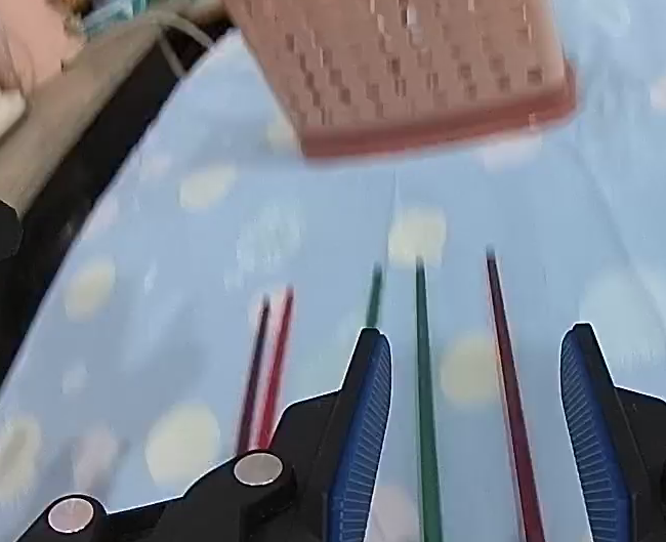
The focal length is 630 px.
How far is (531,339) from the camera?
26.4 cm

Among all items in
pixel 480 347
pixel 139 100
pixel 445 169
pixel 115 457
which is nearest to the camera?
pixel 480 347

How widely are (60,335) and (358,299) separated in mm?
240

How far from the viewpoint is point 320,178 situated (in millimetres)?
409

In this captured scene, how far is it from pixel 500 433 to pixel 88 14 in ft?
3.274

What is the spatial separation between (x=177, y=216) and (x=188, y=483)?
21.1 centimetres

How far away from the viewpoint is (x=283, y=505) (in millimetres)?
81

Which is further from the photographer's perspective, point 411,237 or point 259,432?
point 411,237

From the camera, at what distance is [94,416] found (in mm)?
362

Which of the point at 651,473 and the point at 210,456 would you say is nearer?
the point at 651,473

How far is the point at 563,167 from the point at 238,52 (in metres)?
0.415

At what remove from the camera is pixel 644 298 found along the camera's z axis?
247 millimetres

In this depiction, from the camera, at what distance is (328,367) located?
1.012 ft

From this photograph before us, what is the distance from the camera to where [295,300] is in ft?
1.141

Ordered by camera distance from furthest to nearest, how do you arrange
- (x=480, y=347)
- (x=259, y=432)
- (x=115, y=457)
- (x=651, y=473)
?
(x=115, y=457), (x=259, y=432), (x=480, y=347), (x=651, y=473)

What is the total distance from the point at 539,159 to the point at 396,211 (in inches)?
3.36

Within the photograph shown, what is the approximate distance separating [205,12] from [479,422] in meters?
0.696

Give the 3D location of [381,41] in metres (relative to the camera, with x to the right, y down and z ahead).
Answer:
(0.025, -0.128, 0.340)

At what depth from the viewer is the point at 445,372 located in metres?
0.275

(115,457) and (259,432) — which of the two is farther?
(115,457)

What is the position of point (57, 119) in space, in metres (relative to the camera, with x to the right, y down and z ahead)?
(-0.310, -0.153, 0.641)

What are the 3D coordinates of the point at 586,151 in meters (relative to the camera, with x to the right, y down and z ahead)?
(0.136, -0.064, 0.318)

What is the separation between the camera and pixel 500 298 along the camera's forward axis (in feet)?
0.938
